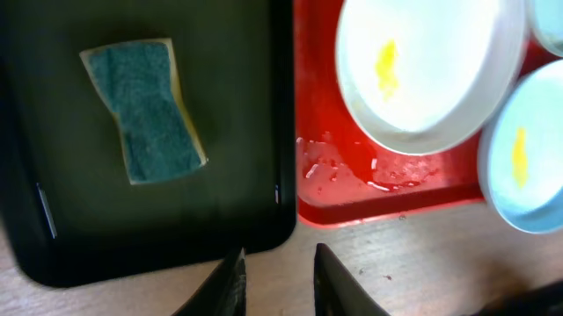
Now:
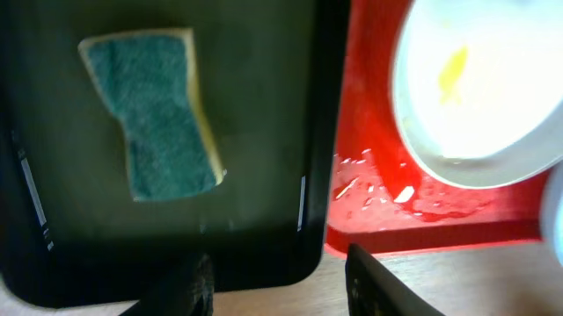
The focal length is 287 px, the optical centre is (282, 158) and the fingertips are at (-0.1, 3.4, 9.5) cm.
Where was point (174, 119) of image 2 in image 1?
[162, 110]
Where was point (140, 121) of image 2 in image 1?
[134, 113]
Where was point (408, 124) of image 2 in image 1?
[357, 106]
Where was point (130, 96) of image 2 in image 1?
[125, 93]
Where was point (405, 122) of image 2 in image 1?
[354, 104]
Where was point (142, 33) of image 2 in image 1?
[132, 42]
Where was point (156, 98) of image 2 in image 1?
[146, 93]
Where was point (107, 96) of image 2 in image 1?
[105, 94]
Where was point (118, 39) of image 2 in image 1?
[113, 46]
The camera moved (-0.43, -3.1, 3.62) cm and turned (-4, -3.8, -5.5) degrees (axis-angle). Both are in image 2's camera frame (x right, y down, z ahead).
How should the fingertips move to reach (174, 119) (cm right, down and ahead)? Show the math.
Match in image 1: (162, 110)
Lens distortion: small
Corrected for the turn = (162, 110) rotated by (4, 3.8, 5.5) degrees = (188, 80)
Disparity in y = 80 - 119 = -39 px
Pixels from centre = 80 - 158 = -78 px
Depth = (focal length * move down - pixels from centre * move ahead) / disparity = (287 * (-3.1) - (-78) * 3.62) / (-39) = (-889.7 - (-282.36)) / (-39) = -607.34 / (-39) = 15.6 cm
Right of the camera = (x - centre x) * depth / focal length = (174 - 282) * 15.6 / 287 = -5.9 cm
Down from the camera = (y - centre y) * depth / focal length = (119 - 158) * 15.6 / 287 = -2.1 cm
From the fingertips = (right, down, depth) - fingertips = (-5.9, -2.1, 15.6) - (-0.1, 3.4, 9.5) = (-5.8, -5.5, 6.1) cm
If I closed now, would that point be between the fingertips? no
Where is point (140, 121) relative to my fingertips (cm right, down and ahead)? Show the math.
Match in image 1: (134, 113)
Lens distortion: small
Corrected for the turn = (134, 113) rotated by (4, 3.8, 5.5) degrees = (161, 81)
Disparity in y = 81 - 121 = -40 px
Pixels from centre = 81 - 158 = -77 px
Depth = (focal length * move down - pixels from centre * move ahead) / disparity = (287 * (-3.1) - (-77) * 3.62) / (-40) = (-889.7 - (-278.74)) / (-40) = -610.96 / (-40) = 15.3 cm
Right of the camera = (x - centre x) * depth / focal length = (140 - 282) * 15.3 / 287 = -7.6 cm
Down from the camera = (y - centre y) * depth / focal length = (121 - 158) * 15.3 / 287 = -2.0 cm
From the fingertips = (right, down, depth) - fingertips = (-7.6, -2.0, 15.3) - (-0.1, 3.4, 9.5) = (-7.5, -5.4, 5.8) cm
If I closed now, would that point be between the fingertips? no
